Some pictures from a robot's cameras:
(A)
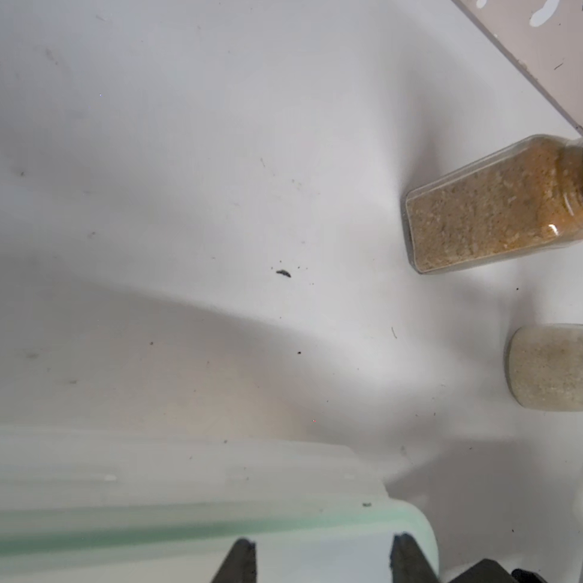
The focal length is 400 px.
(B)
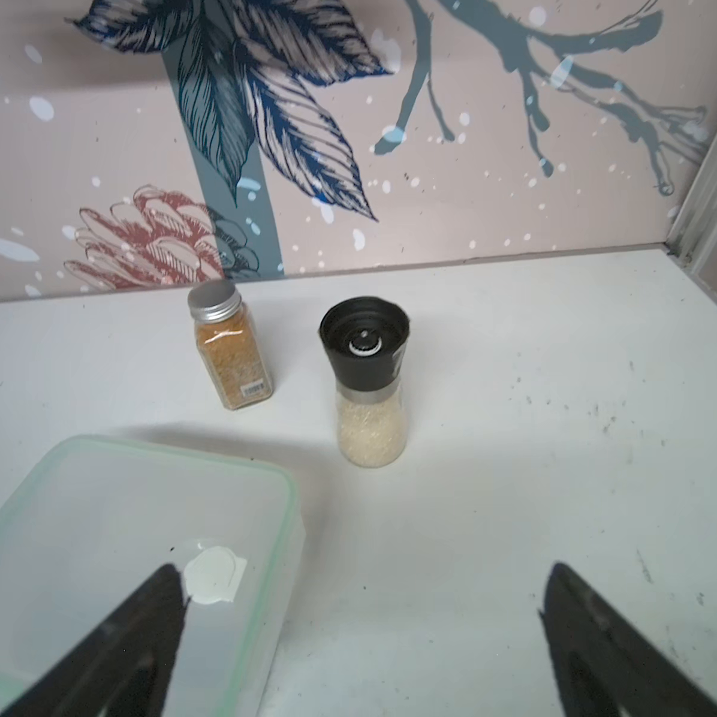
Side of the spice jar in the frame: left.
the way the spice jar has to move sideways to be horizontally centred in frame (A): left.
